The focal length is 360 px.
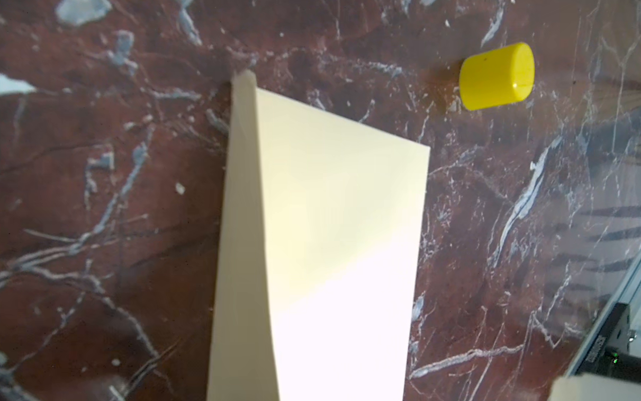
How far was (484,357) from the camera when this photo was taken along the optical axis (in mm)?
246

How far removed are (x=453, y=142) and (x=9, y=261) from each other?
199mm

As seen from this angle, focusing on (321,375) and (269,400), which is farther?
(321,375)

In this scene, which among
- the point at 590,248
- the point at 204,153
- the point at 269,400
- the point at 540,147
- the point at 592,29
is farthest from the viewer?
the point at 590,248

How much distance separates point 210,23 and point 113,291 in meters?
0.078

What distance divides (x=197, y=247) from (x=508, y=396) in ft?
0.892

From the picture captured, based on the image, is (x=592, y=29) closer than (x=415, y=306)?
No

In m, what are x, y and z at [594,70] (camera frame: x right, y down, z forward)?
(0.224, -0.099, 0.361)

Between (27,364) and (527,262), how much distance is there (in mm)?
305

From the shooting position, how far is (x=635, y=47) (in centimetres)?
45.1

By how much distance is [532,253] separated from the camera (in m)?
0.291

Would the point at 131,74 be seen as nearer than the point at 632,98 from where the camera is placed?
Yes

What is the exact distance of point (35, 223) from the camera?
0.242 feet

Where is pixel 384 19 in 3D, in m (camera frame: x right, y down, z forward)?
(0.024, -0.070, 0.164)

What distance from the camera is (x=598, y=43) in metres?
0.365

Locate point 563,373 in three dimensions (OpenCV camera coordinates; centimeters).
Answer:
(21.7, 15.0, 36.0)

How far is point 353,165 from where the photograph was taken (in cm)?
15.0

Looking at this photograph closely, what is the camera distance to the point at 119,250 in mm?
87

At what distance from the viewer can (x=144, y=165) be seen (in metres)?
0.093

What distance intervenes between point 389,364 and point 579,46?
29.2 centimetres

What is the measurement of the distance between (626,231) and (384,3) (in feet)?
1.554

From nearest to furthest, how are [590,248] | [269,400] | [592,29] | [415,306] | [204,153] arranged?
[269,400] → [204,153] → [415,306] → [592,29] → [590,248]

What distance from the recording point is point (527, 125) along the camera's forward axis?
0.272 meters
